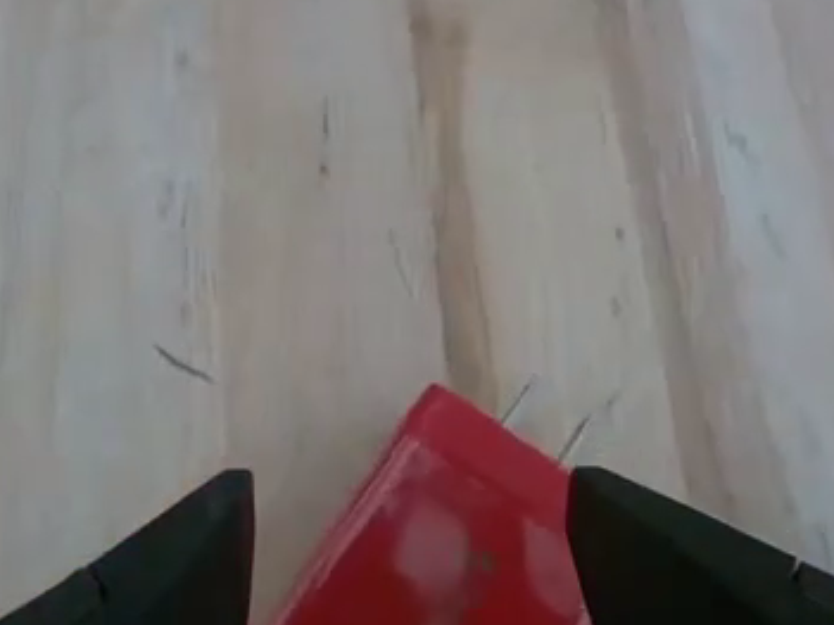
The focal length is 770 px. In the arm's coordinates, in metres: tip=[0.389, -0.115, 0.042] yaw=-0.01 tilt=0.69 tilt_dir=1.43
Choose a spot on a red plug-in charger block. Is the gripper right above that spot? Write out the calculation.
Red plug-in charger block: at (438, 590)
Going straight down, the gripper lands at: (387, 513)
Gap right in the image ~ 0.008 m
Gap up in the image ~ -0.012 m
Image right, in the arm's axes = (cos(yaw), sin(yaw)) = (cos(-0.01), sin(-0.01)) = (1.000, -0.010)
Image up, in the arm's axes = (-sin(yaw), cos(yaw)) = (0.010, 1.000)
Move = gap right * image right + gap up * image up = 0.008 * (1.000, -0.010) + (-0.012) * (0.010, 1.000) = (0.008, -0.012) m
New position = tip + move = (0.389, -0.115) + (0.008, -0.012) = (0.397, -0.127) m
Length of the move = sqrt(0.008**2 + (-0.012)**2) = 0.014 m
Lined up (within 0.02 m)? 0.014 < 0.02, so yes
